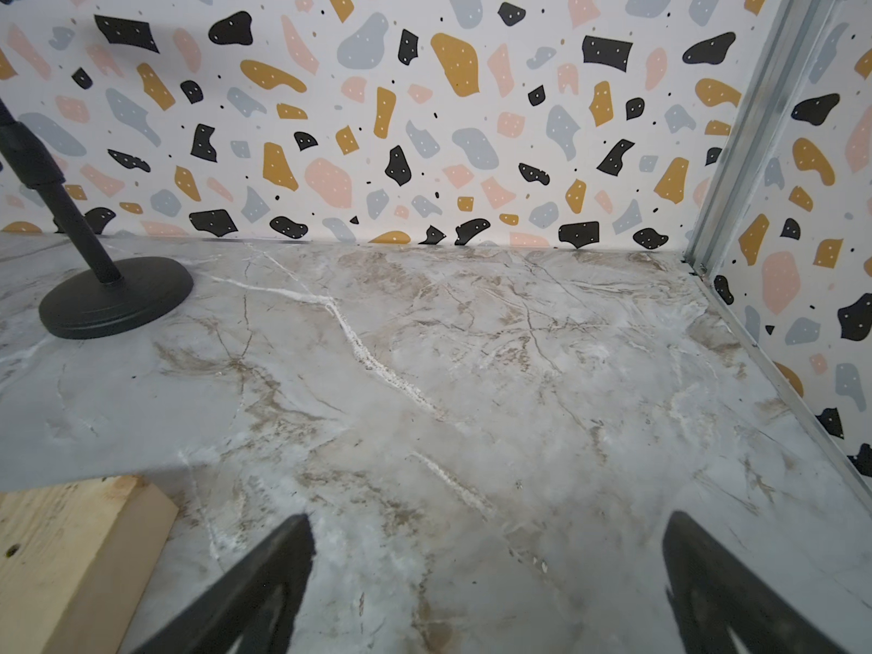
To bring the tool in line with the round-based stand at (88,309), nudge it left.
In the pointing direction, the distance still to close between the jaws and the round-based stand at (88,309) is 23.7 cm.
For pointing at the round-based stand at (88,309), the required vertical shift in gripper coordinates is down.
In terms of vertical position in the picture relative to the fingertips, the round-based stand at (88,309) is further up.
